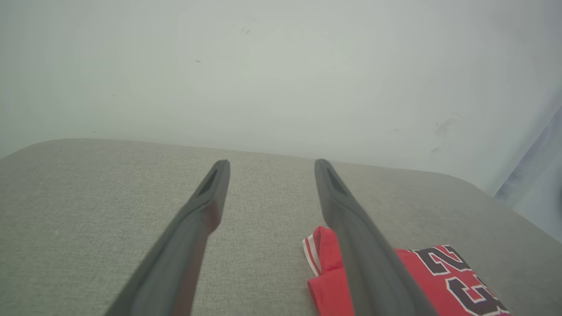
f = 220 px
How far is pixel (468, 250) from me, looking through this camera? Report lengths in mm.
317mm
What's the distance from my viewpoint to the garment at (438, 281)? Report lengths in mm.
224mm
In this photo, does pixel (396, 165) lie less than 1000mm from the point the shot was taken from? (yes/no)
Yes
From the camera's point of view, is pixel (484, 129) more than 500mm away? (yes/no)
Yes
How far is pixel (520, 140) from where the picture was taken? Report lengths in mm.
850mm
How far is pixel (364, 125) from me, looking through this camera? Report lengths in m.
0.698m
